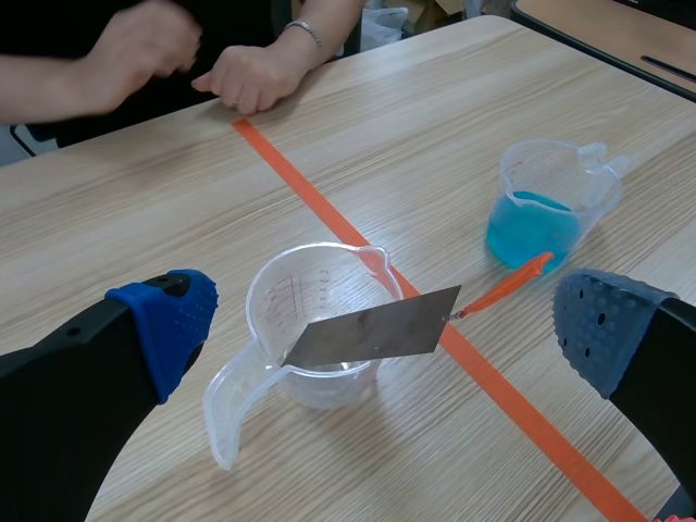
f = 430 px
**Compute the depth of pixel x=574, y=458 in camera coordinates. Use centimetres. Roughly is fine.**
28

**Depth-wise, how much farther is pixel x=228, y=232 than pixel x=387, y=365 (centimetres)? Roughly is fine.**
8

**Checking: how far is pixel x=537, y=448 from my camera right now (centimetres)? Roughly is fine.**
29

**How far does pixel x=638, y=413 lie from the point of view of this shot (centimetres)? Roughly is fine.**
8

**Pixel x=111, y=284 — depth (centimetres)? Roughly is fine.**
36

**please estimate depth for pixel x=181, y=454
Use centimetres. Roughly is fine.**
28

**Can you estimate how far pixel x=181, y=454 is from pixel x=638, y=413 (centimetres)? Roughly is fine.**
27

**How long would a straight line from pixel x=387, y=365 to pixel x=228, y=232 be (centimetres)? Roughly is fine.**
20

